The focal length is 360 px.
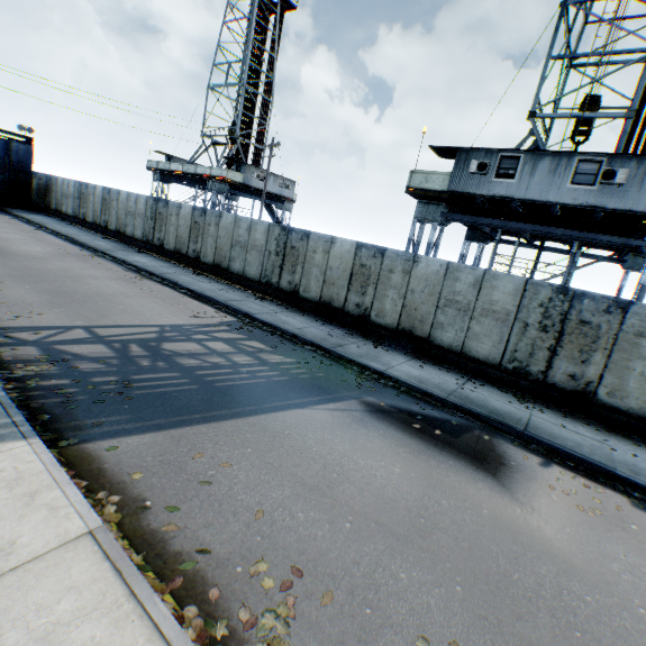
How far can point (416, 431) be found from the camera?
7717 mm

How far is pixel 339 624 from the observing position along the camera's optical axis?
3.65m

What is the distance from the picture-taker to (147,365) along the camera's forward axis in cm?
817

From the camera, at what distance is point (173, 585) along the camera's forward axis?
3.70m

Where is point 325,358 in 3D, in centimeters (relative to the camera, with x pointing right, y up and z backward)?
(8, -108, -1098)

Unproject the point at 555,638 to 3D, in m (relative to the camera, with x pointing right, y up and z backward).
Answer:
(2.50, -3.38, -3.93)

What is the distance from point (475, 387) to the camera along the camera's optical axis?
10577 mm

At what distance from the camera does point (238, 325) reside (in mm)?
12494

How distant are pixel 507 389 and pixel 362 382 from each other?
15.6 feet

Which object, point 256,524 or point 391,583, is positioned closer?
point 391,583

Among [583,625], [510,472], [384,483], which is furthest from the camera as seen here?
[510,472]

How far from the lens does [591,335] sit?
976 cm

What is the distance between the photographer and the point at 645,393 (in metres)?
9.21

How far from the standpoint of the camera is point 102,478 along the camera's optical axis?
15.9 ft

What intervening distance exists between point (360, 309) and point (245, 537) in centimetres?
1045

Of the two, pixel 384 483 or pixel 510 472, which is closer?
pixel 384 483

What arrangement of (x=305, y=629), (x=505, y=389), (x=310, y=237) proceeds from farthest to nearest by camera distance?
1. (x=310, y=237)
2. (x=505, y=389)
3. (x=305, y=629)

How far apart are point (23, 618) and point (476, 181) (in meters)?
16.5

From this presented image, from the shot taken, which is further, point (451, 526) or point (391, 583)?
point (451, 526)

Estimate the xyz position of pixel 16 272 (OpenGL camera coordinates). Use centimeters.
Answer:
(-1102, 184, -1316)

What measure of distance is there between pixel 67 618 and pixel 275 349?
7961 millimetres

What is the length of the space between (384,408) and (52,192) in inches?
1442

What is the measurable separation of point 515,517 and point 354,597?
320cm
